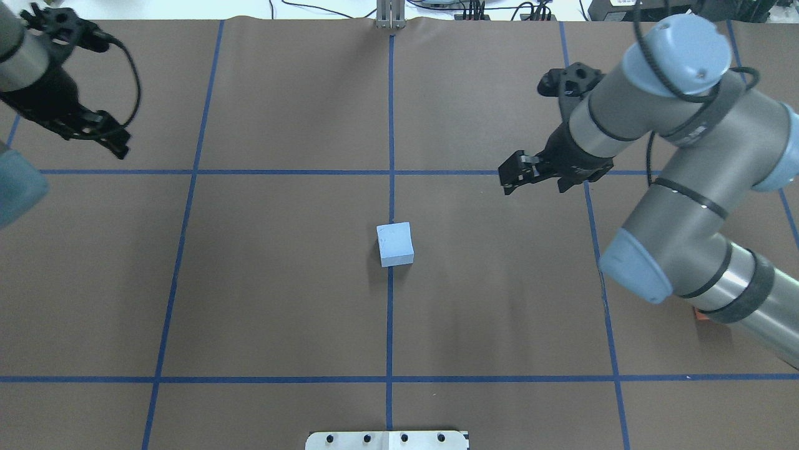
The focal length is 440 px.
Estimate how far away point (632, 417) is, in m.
0.739
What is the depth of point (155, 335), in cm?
78.1
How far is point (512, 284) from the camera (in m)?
0.821
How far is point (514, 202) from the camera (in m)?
0.881
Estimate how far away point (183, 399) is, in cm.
74.0
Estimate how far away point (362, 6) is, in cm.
120.2
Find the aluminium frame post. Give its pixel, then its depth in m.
(390, 14), 0.989 m
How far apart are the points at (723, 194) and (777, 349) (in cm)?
17.8
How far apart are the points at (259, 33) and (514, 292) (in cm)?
81.8
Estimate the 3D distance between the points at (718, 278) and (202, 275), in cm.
78.9
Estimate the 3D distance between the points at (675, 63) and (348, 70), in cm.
73.8
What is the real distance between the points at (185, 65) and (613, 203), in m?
0.972
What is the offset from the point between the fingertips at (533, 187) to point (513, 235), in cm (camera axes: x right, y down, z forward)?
1.2, 8.0, 16.9
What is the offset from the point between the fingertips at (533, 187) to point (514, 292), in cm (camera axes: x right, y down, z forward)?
0.4, 18.5, 13.2
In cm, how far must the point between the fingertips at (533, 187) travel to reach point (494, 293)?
23.0
